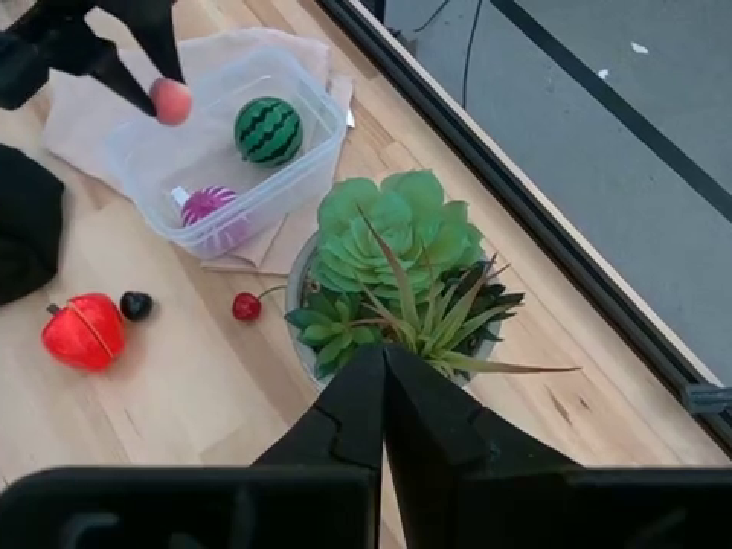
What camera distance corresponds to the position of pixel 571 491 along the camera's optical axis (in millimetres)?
39

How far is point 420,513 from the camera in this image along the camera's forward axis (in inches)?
3.04

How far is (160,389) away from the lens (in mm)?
388

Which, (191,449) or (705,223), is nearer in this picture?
(191,449)

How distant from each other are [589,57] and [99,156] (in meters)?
1.601

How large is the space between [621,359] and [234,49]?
0.468 metres

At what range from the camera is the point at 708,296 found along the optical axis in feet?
4.347

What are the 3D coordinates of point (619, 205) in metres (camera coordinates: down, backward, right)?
(-0.192, -1.411, 0.701)

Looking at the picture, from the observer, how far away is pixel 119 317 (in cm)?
38.5

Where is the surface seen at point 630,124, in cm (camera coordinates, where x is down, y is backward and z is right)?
(-44.6, -151.5, 78.3)

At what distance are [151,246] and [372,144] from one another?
0.228m

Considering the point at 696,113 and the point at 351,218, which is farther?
the point at 696,113

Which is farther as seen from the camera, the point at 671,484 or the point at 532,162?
the point at 532,162

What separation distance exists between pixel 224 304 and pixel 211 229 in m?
0.082

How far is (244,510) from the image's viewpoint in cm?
3.6

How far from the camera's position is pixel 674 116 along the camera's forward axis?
1.535 meters

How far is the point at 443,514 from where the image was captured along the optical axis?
67 mm

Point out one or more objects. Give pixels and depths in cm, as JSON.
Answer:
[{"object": "pale pinkish sheet", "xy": [84, 128], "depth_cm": 47.2}]
